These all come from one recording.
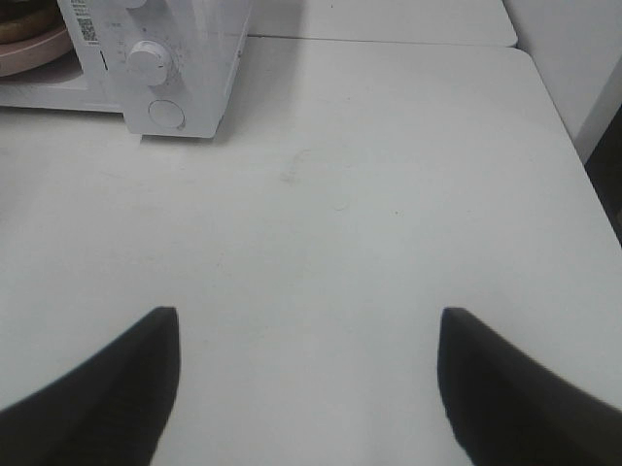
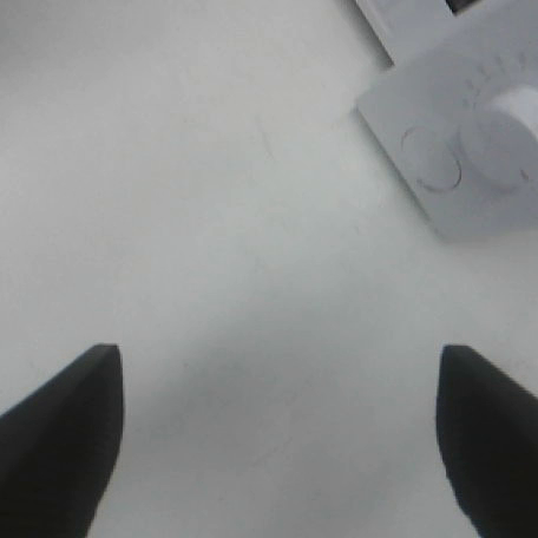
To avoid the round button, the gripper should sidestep left.
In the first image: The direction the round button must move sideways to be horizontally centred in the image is right.
